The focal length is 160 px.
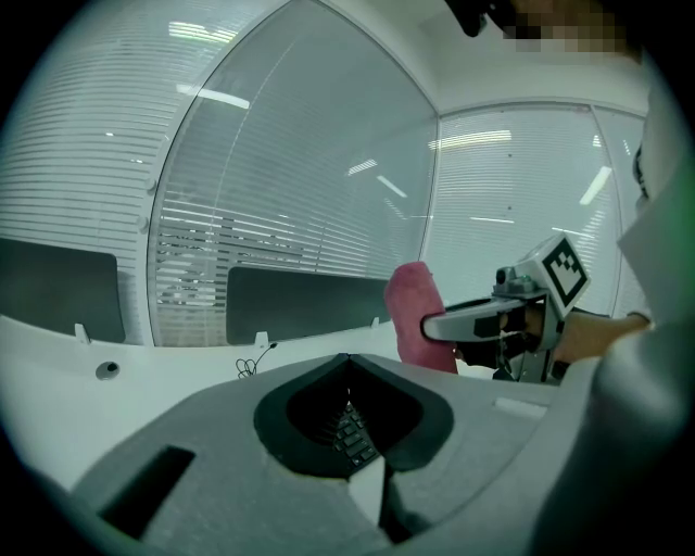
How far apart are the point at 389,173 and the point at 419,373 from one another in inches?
34.05

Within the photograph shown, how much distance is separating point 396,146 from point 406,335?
3.077 feet

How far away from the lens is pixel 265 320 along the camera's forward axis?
1.526ft

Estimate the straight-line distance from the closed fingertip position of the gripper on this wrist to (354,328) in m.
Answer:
0.660

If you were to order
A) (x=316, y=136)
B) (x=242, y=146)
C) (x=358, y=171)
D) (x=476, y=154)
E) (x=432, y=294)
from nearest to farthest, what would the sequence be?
(x=432, y=294)
(x=242, y=146)
(x=316, y=136)
(x=358, y=171)
(x=476, y=154)

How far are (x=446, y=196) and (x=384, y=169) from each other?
518 millimetres

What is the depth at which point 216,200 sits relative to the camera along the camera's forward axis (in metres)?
0.345

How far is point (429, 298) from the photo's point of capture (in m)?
0.171

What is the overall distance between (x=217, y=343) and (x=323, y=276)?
15.93 inches

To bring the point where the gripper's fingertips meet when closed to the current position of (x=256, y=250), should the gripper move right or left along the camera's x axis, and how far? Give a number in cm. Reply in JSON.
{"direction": "left", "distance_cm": 27.9}

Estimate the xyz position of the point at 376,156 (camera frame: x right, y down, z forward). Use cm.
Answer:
(12.7, -54.0, 64.5)

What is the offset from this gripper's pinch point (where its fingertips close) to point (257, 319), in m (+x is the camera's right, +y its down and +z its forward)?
(-0.280, 0.080, 0.339)

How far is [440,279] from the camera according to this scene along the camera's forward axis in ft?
3.082

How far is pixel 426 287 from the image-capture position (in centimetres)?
17.2

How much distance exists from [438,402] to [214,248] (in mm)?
525

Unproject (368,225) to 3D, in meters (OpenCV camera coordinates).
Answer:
(0.090, -0.223, 0.705)

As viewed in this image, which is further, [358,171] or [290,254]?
[358,171]

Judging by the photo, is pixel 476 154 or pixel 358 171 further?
pixel 476 154

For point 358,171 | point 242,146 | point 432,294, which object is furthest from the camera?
point 358,171

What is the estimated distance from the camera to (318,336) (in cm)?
61.3

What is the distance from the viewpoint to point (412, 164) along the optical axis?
2.679 ft

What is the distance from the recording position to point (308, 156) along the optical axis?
47.1 centimetres

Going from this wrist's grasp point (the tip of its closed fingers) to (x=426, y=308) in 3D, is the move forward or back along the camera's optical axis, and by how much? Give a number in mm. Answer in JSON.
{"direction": "forward", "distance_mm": 60}

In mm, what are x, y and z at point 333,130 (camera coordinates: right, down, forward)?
(-53, -541, 494)

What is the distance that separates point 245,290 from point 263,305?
0.070 meters

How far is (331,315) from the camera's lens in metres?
0.632

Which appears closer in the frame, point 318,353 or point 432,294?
point 432,294
